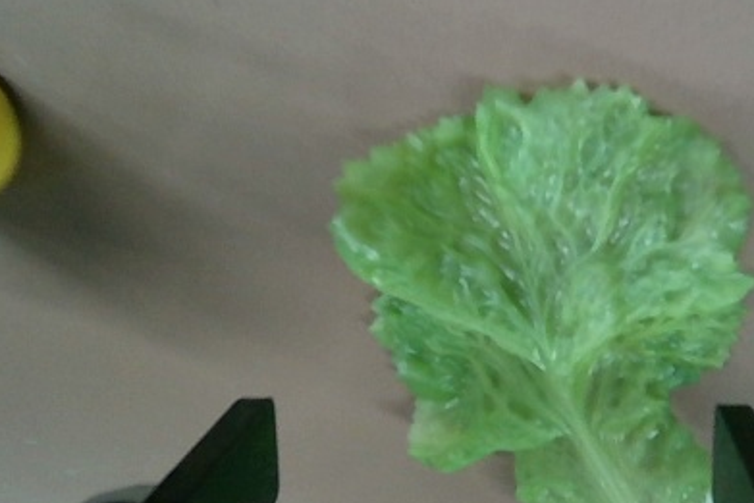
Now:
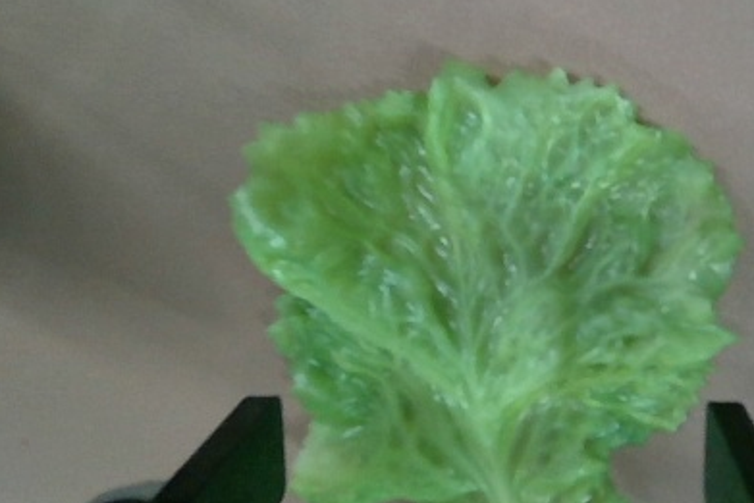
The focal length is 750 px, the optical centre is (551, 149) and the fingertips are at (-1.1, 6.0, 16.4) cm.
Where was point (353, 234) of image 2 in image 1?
[431, 240]
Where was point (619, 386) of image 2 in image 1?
[669, 335]
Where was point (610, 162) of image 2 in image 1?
[632, 151]
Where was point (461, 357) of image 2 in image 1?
[533, 328]
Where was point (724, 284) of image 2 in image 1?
[742, 238]
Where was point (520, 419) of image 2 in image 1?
[589, 372]
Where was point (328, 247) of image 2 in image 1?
[413, 253]
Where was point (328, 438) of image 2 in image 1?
[433, 411]
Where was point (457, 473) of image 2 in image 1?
[544, 422]
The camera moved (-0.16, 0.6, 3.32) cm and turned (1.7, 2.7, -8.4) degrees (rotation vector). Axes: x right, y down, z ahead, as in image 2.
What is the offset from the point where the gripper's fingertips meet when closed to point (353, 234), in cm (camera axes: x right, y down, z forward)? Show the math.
Match in image 1: (431, 240)
Lens distortion: small
Corrected for the turn = (431, 240) rotated by (-1.7, -2.7, 8.4) degrees = (380, 242)
Disparity in x = 380 − 353 = 27 px
Pixels from centre = 380 − 551 = -171 px
Depth = (focal length × move right − pixels from centre × move ahead) / disparity = (750 × (-0.16) − (-171) × 3.32) / 27 = (-120 − (-567.72)) / 27 = 447.72 / 27 = 16.6 cm
Right of the camera = (x − centre x) × depth / focal length = (353 − 551) × 16.6 / 750 = -4.4 cm
Down from the camera = (y − centre y) × depth / focal length = (234 − 149) × 16.6 / 750 = 1.9 cm
Offset = (right, down, depth) − fingertips = (-4.4, 1.9, 16.6) − (-1.1, 6.0, 16.4) = (-3.3, -4.1, 0.2) cm
Between the fingers? no
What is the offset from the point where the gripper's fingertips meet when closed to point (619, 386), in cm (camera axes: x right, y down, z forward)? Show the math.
Match in image 1: (669, 335)
Lens distortion: small
Corrected for the turn = (669, 335) rotated by (-1.7, -2.7, 8.4) degrees = (604, 370)
Disparity in y = 370 − 386 = -16 px
Pixels from centre = 370 − 149 = 221 px
Depth = (focal length × move down − pixels from centre × move ahead) / disparity = (750 × 0.6 − 221 × 3.32) / (-16) = (450 − 733.72) / (-16) = -283.72 / (-16) = 17.7 cm
Right of the camera = (x − centre x) × depth / focal length = (619 − 551) × 17.7 / 750 = 1.6 cm
Down from the camera = (y − centre y) × depth / focal length = (386 − 149) × 17.7 / 750 = 5.6 cm
Offset = (right, down, depth) − fingertips = (1.6, 5.6, 17.7) − (-1.1, 6.0, 16.4) = (2.7, -0.4, 1.3) cm
Between the fingers? maybe
